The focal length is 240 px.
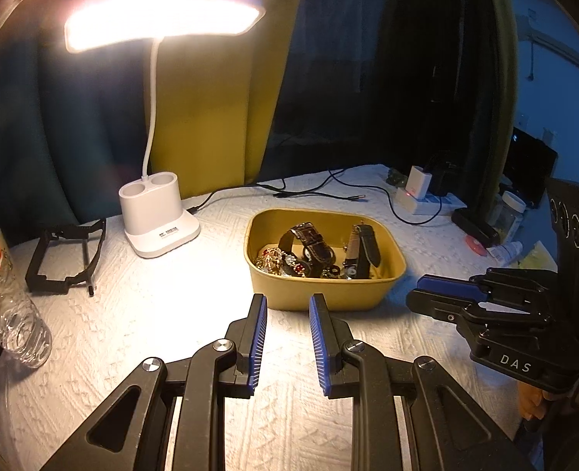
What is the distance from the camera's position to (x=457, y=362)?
181mm

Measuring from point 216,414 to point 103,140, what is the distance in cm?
38.2

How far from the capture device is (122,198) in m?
0.25

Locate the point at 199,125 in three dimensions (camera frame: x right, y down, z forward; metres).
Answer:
(-0.139, -0.172, 0.322)

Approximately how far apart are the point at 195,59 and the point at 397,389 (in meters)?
0.39

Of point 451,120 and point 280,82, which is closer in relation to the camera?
point 280,82

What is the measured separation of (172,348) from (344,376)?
0.570 feet

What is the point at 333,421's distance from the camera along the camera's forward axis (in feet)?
0.47

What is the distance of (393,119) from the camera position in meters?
0.71

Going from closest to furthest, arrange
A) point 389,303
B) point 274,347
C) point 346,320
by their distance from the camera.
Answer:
point 274,347
point 346,320
point 389,303

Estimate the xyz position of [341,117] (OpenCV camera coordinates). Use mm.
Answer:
(140, -315, 570)

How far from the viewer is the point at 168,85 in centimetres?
26.1

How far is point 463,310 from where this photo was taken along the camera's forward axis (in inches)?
4.48

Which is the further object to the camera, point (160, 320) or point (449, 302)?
point (160, 320)

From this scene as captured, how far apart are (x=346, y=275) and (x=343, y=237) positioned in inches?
2.22

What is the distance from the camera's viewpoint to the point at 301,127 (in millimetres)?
512

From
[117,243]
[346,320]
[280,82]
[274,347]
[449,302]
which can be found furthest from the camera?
[280,82]

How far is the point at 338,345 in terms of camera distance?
0.264 feet

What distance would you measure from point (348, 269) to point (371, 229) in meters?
0.06

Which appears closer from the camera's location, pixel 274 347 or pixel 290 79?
pixel 274 347

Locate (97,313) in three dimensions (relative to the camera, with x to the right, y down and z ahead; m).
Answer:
(-0.205, 0.082, 0.182)

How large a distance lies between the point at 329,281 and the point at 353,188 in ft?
1.14

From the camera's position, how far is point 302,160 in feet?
1.67
